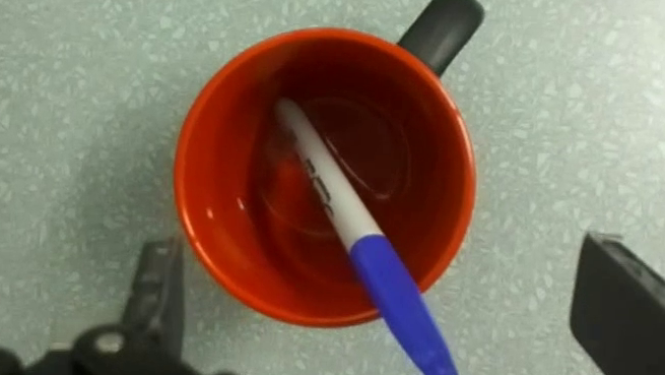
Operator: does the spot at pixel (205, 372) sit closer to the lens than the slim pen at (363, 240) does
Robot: No.
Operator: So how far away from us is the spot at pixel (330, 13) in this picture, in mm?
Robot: 297
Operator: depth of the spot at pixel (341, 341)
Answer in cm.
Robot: 30.6
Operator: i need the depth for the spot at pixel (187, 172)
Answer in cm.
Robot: 21.8
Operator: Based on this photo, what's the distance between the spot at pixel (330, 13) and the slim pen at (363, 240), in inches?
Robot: 4.6
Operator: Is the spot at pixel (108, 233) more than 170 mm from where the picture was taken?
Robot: Yes.
